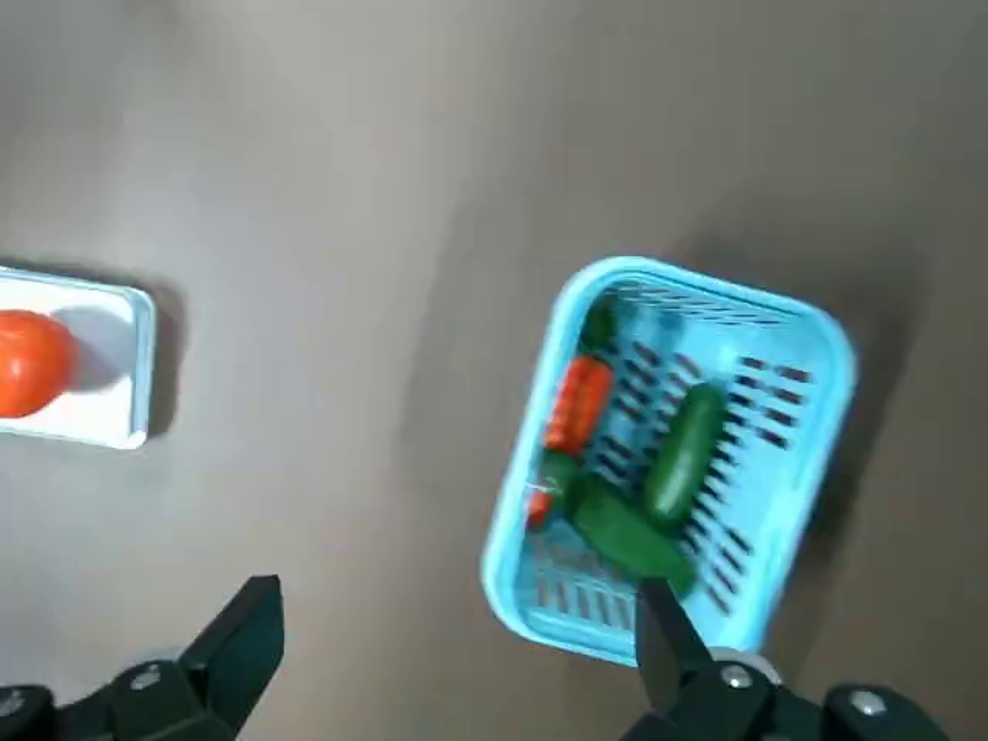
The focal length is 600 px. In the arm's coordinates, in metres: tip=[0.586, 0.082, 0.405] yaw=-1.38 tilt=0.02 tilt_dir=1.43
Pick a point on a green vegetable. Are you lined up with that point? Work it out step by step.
Green vegetable: at (673, 482)
Where the gripper would land: (497, 385)
Offset right in the image ≈ 0.153 m
Offset up in the image ≈ -0.079 m
Image right, in the arm's axes = (cos(yaw), sin(yaw)) = (cos(-1.38), sin(-1.38)) = (0.190, -0.982)
Image up, in the arm's axes = (-sin(yaw), cos(yaw)) = (0.982, 0.190)
Move = offset right × image right + offset up × image up = 0.153 × (0.190, -0.982) + (-0.079) × (0.982, 0.190) = (-0.049, -0.165) m
Target = tip + move = (0.586, 0.082) + (-0.049, -0.165) = (0.537, -0.083) m
Distance to move = √((-0.049)² + (-0.165)²) = 0.172 m
Lined up (within 0.02 m)? 0.172 ≥ 0.02, so no
